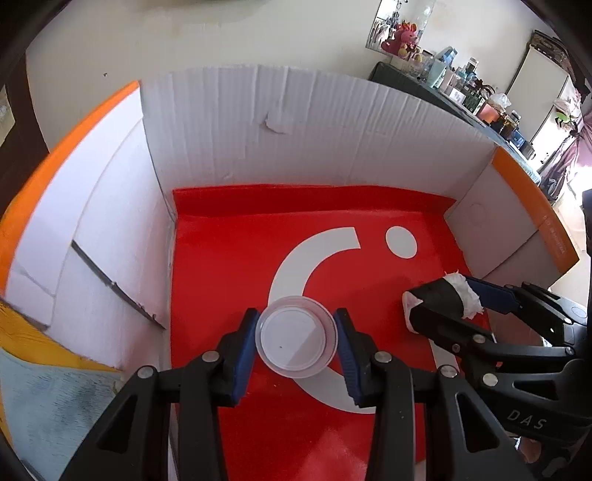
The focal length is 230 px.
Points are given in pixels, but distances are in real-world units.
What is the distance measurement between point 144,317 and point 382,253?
6.40 inches

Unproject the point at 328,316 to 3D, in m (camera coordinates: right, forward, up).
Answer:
(0.018, 0.123, -0.033)

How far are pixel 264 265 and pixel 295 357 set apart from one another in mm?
61

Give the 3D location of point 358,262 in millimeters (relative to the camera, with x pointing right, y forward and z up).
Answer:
(44, 157, -4)

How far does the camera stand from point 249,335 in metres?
0.093

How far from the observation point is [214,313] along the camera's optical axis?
0.122 meters

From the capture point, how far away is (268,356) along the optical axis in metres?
0.110

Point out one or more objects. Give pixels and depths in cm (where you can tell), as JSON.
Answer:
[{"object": "light blue cloth", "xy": [48, 403]}, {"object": "dark cluttered sideboard", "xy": [463, 100]}, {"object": "roll", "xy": [440, 302], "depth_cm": 12.7}, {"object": "open cardboard box", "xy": [296, 122], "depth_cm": 11.2}, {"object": "small clear plastic cup", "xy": [296, 337]}, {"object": "wooden table", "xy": [33, 344]}]

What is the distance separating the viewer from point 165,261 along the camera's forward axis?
0.124 m

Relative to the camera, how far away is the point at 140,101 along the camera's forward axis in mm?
71

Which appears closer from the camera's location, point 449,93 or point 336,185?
point 336,185

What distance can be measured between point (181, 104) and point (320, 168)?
0.314 feet

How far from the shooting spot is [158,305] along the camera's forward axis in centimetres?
10.7

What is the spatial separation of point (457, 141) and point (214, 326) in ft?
0.702

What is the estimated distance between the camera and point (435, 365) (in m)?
0.125

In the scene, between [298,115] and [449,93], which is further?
[449,93]

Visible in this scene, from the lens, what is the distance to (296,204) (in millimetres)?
162

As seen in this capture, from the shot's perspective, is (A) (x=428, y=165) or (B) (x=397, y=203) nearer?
(A) (x=428, y=165)
